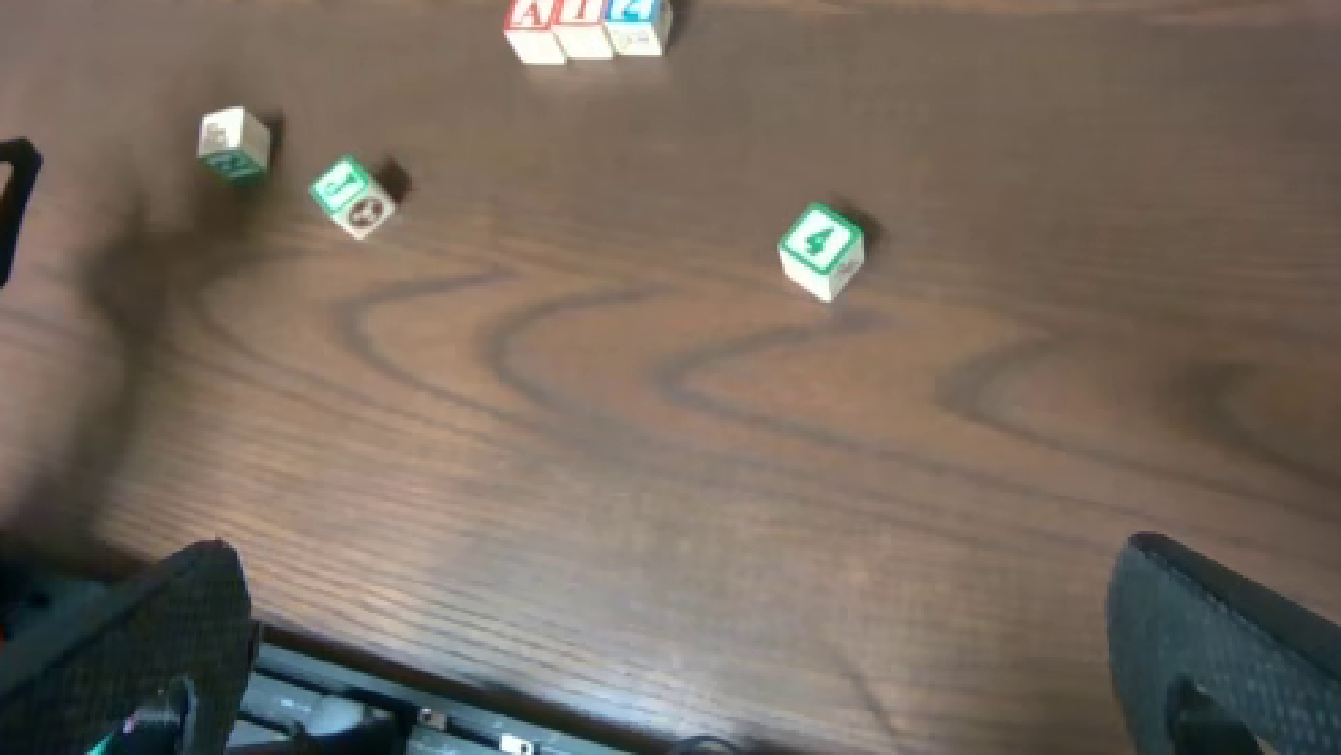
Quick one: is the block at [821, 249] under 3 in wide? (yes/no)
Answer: Yes
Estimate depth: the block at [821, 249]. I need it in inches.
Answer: It's about 16.2 in away.
